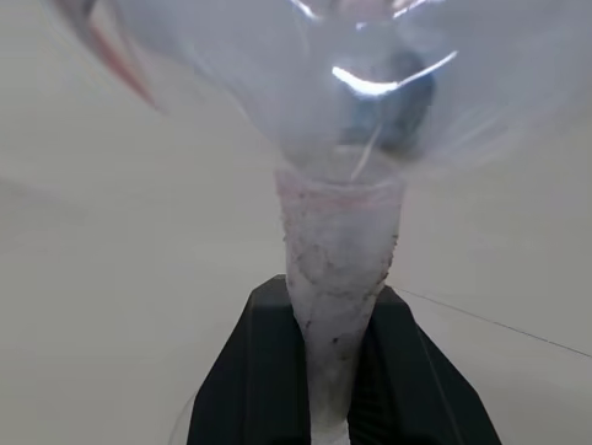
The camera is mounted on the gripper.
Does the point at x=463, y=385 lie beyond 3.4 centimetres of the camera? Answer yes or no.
Yes.
